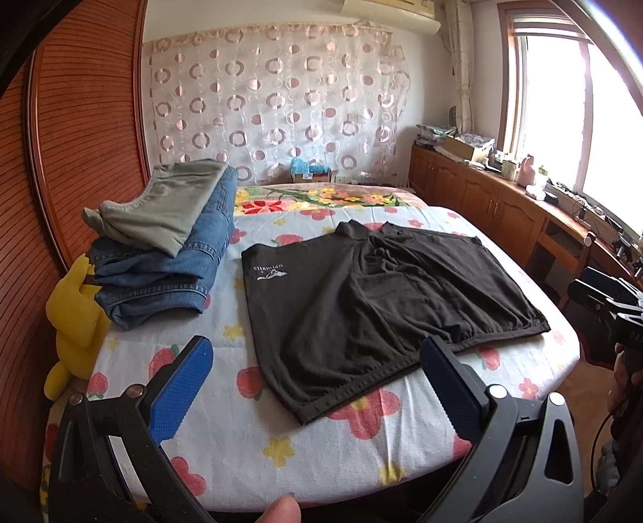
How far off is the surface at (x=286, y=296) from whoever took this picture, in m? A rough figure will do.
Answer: 0.30 m or so.
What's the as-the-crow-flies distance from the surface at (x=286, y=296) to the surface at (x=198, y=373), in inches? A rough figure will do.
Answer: 8 in or so.
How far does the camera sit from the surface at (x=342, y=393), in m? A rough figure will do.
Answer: It's roughly 0.20 m from the lens.
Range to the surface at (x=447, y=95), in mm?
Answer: Somewhere near 1711 mm.
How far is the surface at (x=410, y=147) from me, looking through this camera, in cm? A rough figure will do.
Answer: 202 cm or so.
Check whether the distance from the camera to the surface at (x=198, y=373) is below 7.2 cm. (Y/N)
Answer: N.
